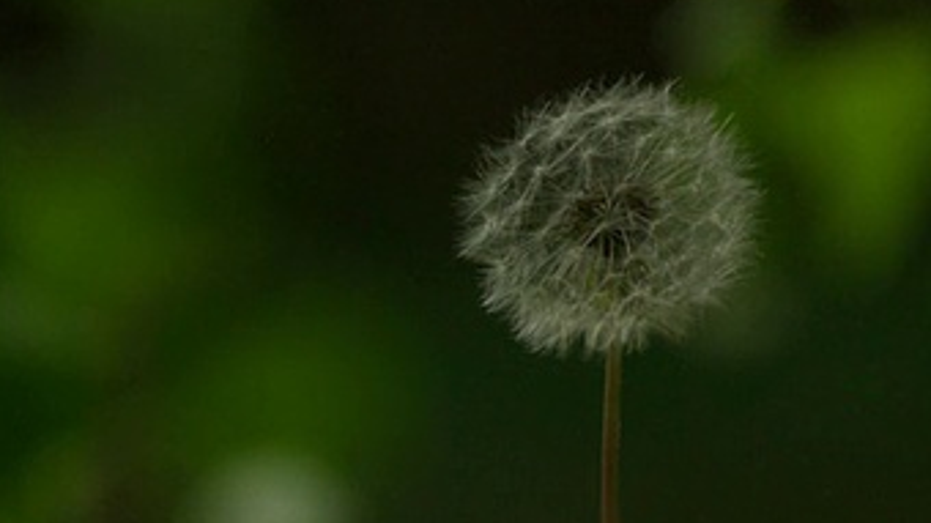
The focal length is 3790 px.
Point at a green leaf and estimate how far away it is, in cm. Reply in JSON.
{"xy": [872, 135], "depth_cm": 78.4}
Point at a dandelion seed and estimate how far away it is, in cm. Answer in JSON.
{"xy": [609, 220], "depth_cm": 57.3}
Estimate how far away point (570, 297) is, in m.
0.569
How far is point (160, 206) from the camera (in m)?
1.002
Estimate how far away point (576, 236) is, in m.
0.574
